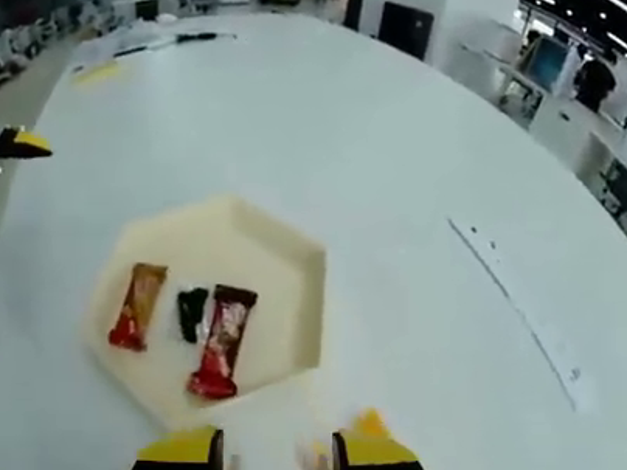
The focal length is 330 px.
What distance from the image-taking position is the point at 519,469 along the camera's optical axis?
20.1cm

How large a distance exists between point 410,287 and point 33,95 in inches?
187.96

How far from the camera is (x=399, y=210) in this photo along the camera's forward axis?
40.8 centimetres

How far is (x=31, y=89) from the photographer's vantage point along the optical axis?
2921 millimetres

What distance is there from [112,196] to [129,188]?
25 mm

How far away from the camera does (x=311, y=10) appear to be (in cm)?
477.1

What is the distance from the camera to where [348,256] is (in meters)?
0.342

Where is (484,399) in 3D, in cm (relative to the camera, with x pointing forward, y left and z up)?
(24.9, -16.5, -14.4)

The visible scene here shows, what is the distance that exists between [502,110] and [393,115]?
2320 millimetres

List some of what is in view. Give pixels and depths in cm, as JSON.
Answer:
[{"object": "orange bar", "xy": [137, 307], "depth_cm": 24.5}, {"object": "red bar", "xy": [222, 342], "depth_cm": 23.6}, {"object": "cream hexagonal tray", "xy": [283, 261], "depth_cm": 31.2}, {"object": "thin strip", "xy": [519, 311], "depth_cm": 32.8}, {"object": "round white table", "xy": [410, 148], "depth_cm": 53.2}]

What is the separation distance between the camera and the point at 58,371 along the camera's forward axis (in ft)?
0.674

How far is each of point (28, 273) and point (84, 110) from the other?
17.42 inches

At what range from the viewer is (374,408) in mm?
234

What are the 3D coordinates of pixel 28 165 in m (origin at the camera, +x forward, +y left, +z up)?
(0.403, 0.478, 0.148)

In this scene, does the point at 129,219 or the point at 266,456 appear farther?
the point at 129,219

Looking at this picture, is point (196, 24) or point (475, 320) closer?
point (475, 320)

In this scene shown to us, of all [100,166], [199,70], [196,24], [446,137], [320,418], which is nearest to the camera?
[320,418]

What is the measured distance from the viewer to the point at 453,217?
418mm
